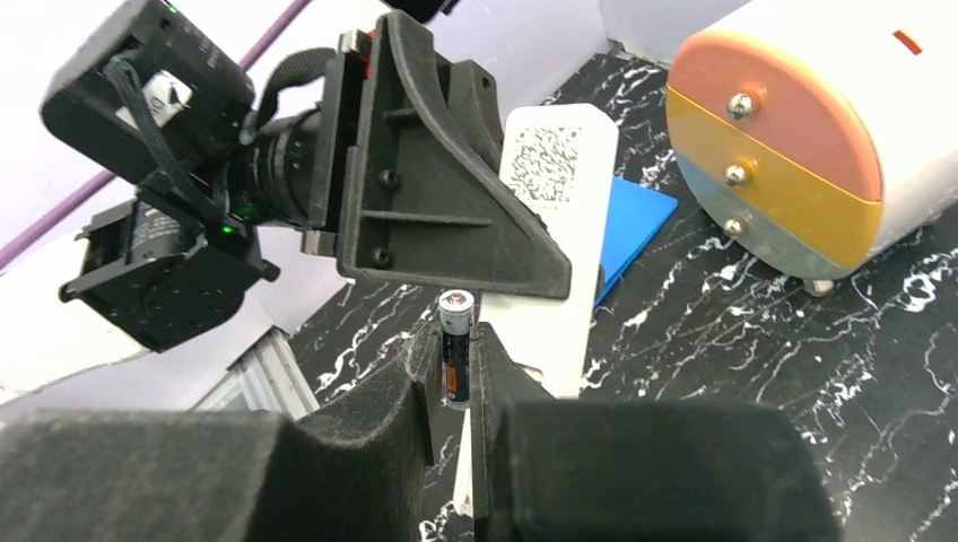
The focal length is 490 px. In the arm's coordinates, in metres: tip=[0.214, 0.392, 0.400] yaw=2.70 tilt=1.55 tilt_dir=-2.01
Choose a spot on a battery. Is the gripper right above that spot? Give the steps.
Battery: pixel (456, 302)
Where the gripper would land: (454, 333)
Error right in the picture ≈ 0.006 m
Error up in the picture ≈ 0.003 m
Picture right, in the arm's axes = (cos(yaw), sin(yaw)) = (cos(2.70), sin(2.70)) = (-0.904, 0.427)
Picture up, in the arm's axes = (-sin(yaw), cos(yaw)) = (-0.427, -0.904)
Move = error right × picture right + error up × picture up = 0.006 × (-0.904, 0.427) + 0.003 × (-0.427, -0.904) = (-0.007, 0.000) m
Target = tip + move = (0.214, 0.392) + (-0.007, 0.000) = (0.207, 0.392) m
Distance to move = √((-0.007)² + 0.000²) = 0.007 m
Lined up (within 0.02 m)? 0.007 < 0.02, so yes
